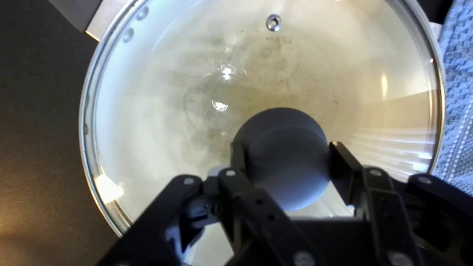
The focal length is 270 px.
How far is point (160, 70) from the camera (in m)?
0.239
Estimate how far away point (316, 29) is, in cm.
24.6
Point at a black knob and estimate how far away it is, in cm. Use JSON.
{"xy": [284, 162], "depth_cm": 15.2}
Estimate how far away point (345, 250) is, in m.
0.083
